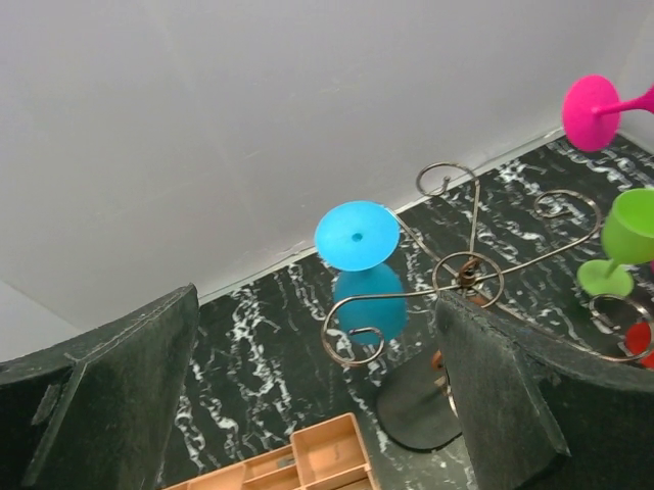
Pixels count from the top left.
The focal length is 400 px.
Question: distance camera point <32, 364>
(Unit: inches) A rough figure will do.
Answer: It's 3 in away.

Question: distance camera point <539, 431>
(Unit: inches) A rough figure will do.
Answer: It's 3 in away.

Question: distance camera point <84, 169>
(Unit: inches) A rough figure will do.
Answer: It's 21 in away.

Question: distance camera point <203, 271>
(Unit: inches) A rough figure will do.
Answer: It's 30 in away.

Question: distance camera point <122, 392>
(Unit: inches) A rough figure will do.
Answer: It's 4 in away.

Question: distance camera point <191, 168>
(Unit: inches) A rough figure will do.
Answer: It's 24 in away.

